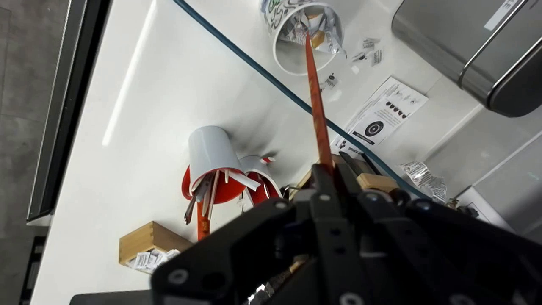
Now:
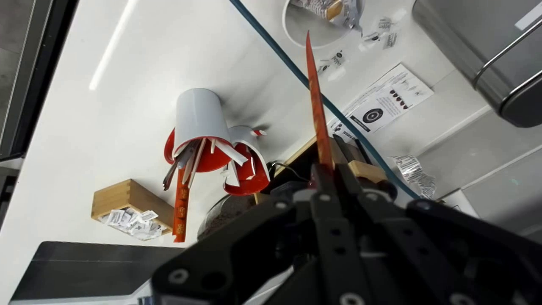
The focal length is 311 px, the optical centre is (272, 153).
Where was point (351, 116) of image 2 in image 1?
[353, 132]
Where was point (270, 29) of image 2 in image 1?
[264, 64]
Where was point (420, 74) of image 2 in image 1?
[411, 83]
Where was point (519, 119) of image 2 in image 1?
[508, 110]
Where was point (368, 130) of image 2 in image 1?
[372, 143]
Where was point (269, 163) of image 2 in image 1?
[282, 188]
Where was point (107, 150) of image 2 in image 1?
[128, 196]
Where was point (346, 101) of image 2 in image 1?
[346, 118]
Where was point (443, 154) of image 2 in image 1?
[448, 155]
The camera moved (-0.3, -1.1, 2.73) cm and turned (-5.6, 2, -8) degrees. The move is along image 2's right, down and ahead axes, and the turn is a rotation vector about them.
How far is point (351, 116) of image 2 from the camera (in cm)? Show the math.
Same point in image 1: (353, 132)
Lens distortion: small
Corrected for the turn = (353, 132) rotated by (5.6, -2, 8) degrees = (347, 112)
Disparity in x = 347 - 351 = -4 px, too small to triangulate
Estimated depth ≈ 64.8 cm
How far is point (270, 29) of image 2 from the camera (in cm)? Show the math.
Same point in image 1: (264, 64)
Lens distortion: small
Corrected for the turn = (264, 64) rotated by (5.6, -2, 8) degrees = (268, 29)
Disparity in x = 268 - 270 = -2 px, too small to triangulate
Estimated depth ≈ 45.5 cm
